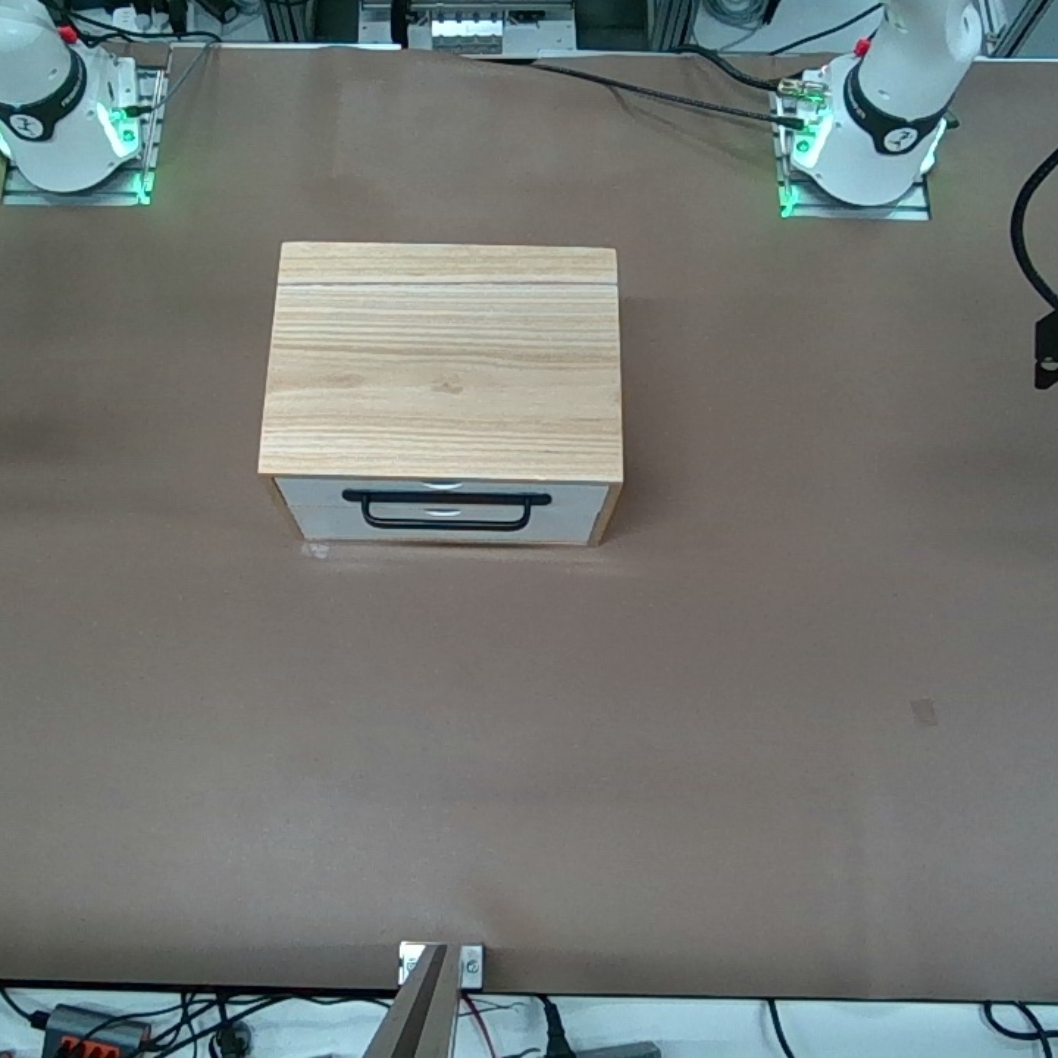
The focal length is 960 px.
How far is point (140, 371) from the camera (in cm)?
118.5
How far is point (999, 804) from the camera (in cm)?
101.4
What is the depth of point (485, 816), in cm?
101.4
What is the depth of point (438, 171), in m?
1.269
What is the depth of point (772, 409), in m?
1.164
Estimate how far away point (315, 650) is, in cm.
106.9
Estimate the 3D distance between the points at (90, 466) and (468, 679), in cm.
51.7
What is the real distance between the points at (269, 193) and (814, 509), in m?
0.803
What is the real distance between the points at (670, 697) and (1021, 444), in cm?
53.4
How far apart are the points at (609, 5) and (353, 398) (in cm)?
193.5
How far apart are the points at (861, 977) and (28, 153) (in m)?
1.356
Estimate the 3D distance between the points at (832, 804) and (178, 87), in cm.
123.1
